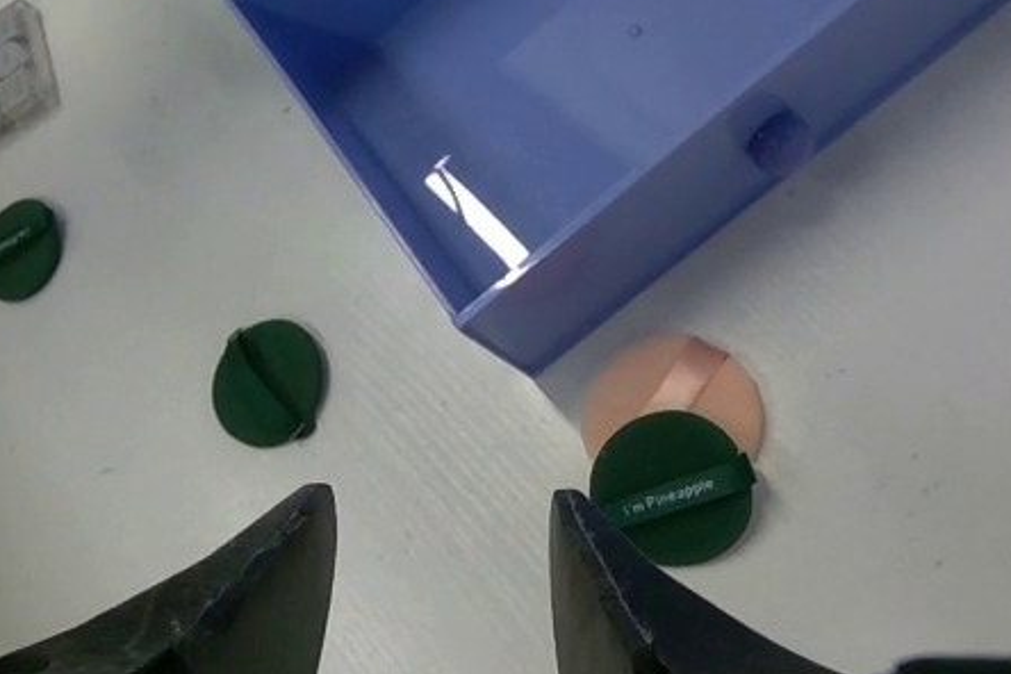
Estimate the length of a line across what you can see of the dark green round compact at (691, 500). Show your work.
Physical span ≈ 5.1 cm
Edge pixels: (624, 429), (733, 545)
Apparent span = √((733 - 624)² + (545 - 429)²) = 159 px
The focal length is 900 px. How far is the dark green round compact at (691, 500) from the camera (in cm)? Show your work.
Distance from the camera = focal length · physical span / apparent span = 900 · 5.1 / 159 = 28.9 cm
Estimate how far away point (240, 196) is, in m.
0.398
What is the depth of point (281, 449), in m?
0.364
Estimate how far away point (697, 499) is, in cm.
28.1
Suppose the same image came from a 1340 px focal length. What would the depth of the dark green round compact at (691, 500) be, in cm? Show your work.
Distance from the camera = focal length · physical span / apparent span = 1340 · 5.1 / 159 = 43.0 cm
